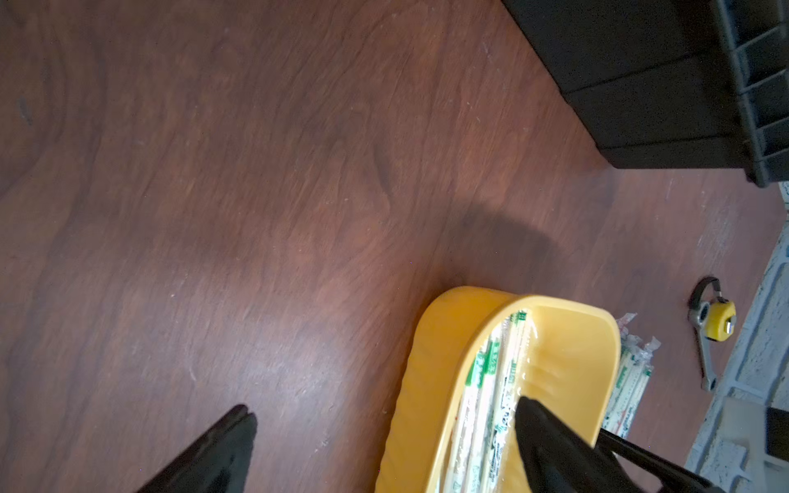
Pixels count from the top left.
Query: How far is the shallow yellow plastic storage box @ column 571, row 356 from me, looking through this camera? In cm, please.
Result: It's about 23.4 cm away.
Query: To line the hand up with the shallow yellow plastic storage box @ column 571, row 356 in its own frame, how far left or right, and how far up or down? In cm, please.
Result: Move 15.4 cm right and 9.3 cm down.
